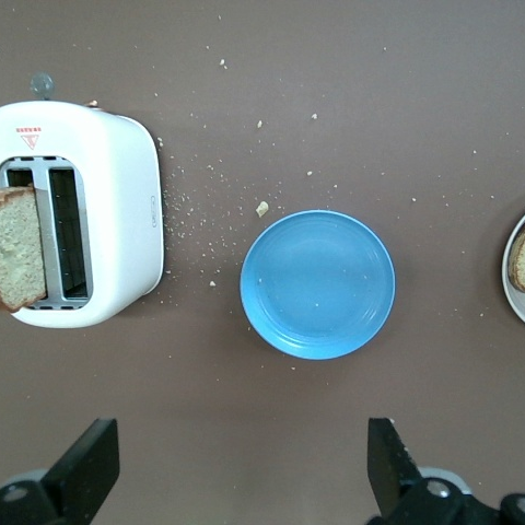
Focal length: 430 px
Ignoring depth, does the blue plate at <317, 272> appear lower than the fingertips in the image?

No.

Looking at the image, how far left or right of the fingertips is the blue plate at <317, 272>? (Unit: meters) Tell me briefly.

It comes to 0.070 metres to the right.

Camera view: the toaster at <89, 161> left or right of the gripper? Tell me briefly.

Confirmed: left.

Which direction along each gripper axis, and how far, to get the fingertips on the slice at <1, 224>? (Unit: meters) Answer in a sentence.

Go 0.221 metres to the left, 0.081 metres up and 0.202 metres forward.

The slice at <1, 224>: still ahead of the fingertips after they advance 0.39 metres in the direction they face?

No

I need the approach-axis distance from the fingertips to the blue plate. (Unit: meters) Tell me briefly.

It's 0.399 metres.

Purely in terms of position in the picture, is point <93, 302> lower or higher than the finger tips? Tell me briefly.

Point <93, 302> is higher in the picture.

